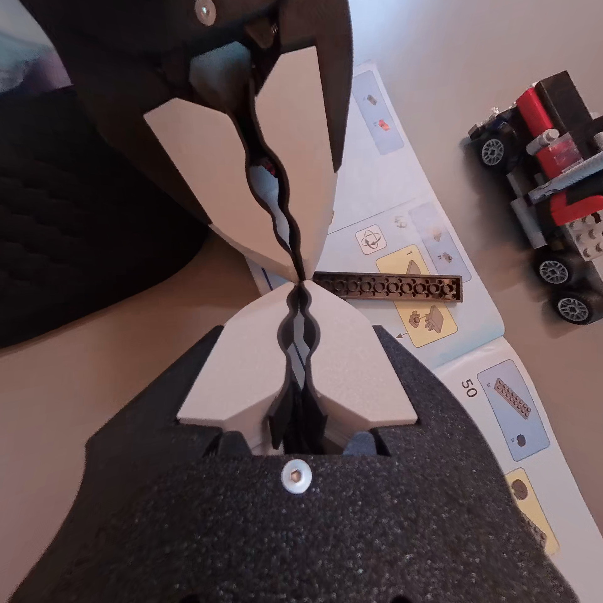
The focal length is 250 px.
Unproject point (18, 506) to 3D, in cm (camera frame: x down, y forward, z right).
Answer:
(11.7, 14.4, -16.1)

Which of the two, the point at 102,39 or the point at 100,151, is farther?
the point at 100,151

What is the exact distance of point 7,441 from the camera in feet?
0.48

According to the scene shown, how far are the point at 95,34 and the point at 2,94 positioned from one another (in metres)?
0.18

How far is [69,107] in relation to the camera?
144 millimetres

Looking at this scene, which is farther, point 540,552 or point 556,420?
point 556,420

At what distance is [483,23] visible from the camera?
17.3 centimetres

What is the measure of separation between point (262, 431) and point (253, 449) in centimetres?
9.0

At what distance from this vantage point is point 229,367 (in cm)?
7.8

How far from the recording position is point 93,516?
0.05 meters

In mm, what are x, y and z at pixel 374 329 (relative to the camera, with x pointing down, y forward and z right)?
(10, 95, 28)

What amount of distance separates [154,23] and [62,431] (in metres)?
0.20

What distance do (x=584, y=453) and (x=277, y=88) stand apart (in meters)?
0.25

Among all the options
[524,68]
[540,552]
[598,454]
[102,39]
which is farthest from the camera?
[524,68]

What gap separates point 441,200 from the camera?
0.16 metres

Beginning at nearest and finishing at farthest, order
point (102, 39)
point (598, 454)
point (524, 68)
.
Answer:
point (102, 39), point (598, 454), point (524, 68)

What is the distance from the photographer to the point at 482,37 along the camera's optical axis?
6.78 inches

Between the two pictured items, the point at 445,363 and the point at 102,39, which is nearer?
the point at 102,39

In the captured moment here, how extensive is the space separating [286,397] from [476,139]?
0.653 feet

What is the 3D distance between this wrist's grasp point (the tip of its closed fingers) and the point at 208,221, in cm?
5.9

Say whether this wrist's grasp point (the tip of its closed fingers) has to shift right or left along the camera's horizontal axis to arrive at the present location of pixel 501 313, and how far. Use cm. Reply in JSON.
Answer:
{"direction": "right", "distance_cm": 12.6}

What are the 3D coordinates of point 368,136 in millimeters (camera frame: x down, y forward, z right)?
(-108, 165, 44)

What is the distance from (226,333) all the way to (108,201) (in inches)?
4.55

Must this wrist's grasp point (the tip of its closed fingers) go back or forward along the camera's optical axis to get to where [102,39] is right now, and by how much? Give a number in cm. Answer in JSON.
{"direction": "back", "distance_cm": 7.3}

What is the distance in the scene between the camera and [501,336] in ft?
0.51

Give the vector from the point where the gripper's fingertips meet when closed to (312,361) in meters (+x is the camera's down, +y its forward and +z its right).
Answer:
(0.027, -0.064, 0.005)

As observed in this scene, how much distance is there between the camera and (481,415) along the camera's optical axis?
5.91 inches
